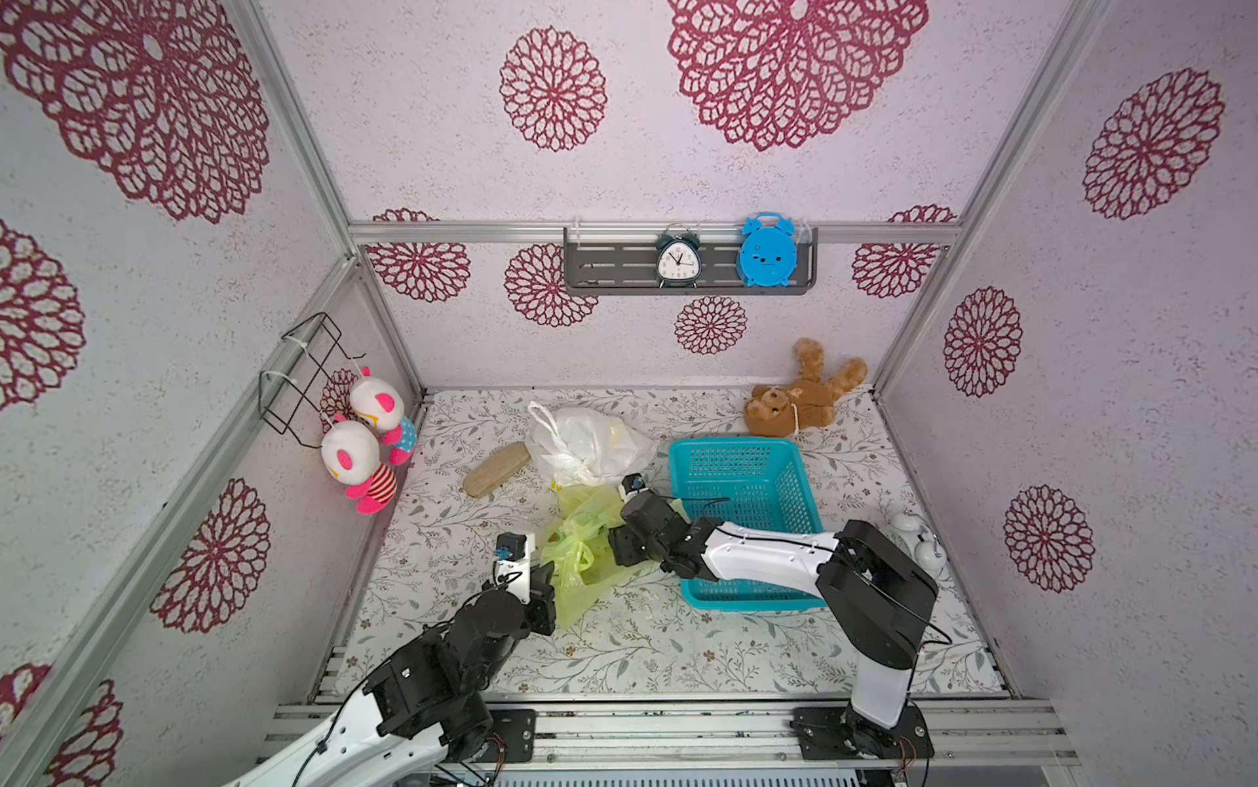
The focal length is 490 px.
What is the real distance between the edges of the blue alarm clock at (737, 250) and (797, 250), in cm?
11.2
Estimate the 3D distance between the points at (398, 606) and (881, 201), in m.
1.176
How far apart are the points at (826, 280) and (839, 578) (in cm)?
78.3
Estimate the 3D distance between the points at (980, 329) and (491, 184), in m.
0.967
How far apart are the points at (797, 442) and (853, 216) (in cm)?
48.3
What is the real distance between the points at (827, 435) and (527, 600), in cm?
81.6
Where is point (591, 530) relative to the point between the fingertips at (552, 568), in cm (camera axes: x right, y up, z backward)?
5.7, 5.5, -2.4
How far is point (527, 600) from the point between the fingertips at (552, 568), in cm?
10.5
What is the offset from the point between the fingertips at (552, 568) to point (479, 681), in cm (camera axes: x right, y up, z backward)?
-5.7, -8.1, 18.2
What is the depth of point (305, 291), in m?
0.855
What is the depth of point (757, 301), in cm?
110.5
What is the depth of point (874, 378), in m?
1.256
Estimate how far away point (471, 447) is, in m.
1.128
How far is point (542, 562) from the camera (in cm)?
72.5
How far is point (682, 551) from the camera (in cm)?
66.3
